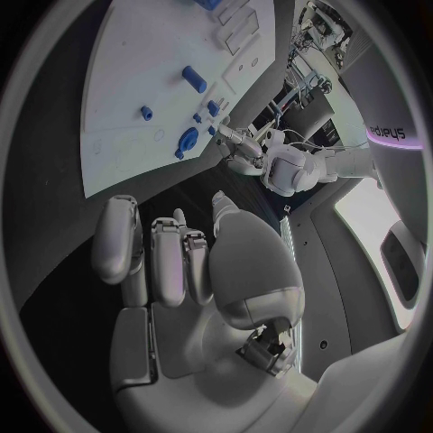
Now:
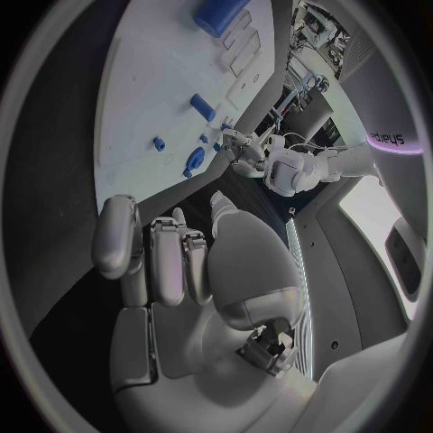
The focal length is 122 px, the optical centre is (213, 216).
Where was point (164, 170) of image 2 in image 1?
[154, 146]
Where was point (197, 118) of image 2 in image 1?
[189, 93]
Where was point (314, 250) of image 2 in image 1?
[307, 249]
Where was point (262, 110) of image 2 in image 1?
[260, 100]
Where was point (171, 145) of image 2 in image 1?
[162, 119]
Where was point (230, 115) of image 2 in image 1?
[226, 98]
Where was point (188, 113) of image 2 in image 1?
[179, 85]
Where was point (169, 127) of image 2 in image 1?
[158, 98]
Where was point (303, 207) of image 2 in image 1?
[298, 205]
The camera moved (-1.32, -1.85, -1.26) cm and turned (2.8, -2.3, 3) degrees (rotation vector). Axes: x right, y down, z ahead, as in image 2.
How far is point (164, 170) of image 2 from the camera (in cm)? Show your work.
Match in image 1: (154, 146)
Lens distortion: too large to triangulate
Estimated depth: about 23.5 cm
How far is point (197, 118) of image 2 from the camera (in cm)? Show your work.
Match in image 1: (189, 93)
Lens distortion: too large to triangulate
Estimated depth: about 18.4 cm
